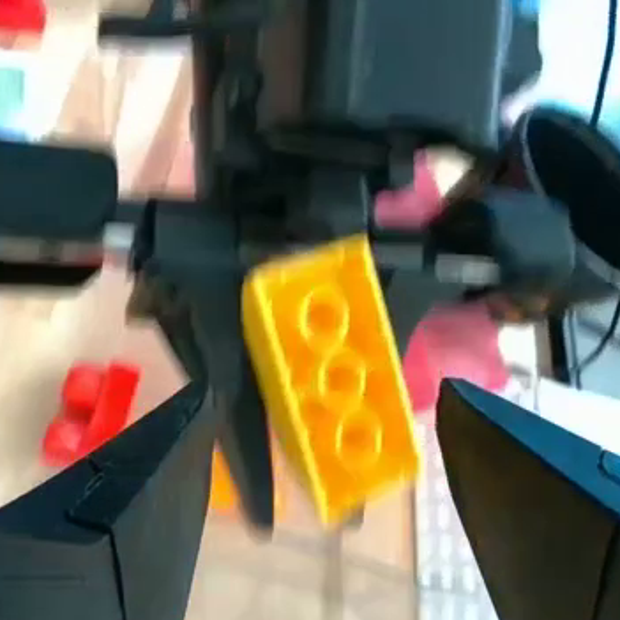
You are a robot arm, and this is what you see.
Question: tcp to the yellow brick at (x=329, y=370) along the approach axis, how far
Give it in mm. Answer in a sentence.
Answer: The along-axis distance from the fingertips to the yellow brick at (x=329, y=370) works out to 29 millimeters.

